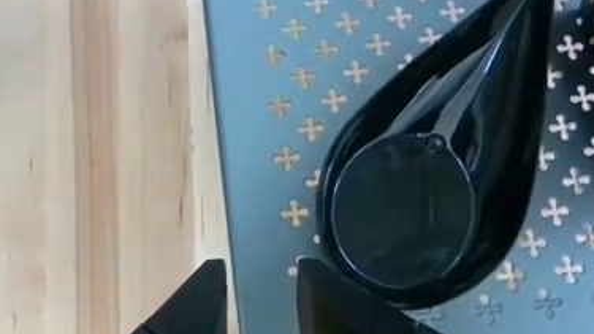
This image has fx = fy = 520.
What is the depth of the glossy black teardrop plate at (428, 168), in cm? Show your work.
Real size ≈ 4.6 cm
Edge pixels: (405, 69), (530, 193)
Apparent size = √((530 - 405)² + (193 - 69)²) = 176 px
Depth = focal length · real size / apparent size = 520 · 4.6 / 176 = 13.6 cm
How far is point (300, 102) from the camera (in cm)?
15.0
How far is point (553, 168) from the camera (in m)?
0.144
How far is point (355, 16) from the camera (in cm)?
15.5
